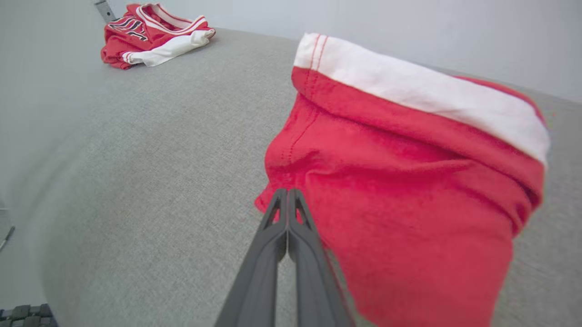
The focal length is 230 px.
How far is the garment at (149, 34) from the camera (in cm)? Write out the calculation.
Actual size ≈ 18.0 cm
Edges: (105, 39), (211, 28)
Size in the image = √((211 - 105)² + (39 - 28)²) = 107 px
Depth = focal length × actual size / size in the image = 230 × 18.0 / 107 = 38.7 cm
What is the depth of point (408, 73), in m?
0.130
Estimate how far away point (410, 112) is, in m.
0.128
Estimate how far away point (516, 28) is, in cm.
34.3
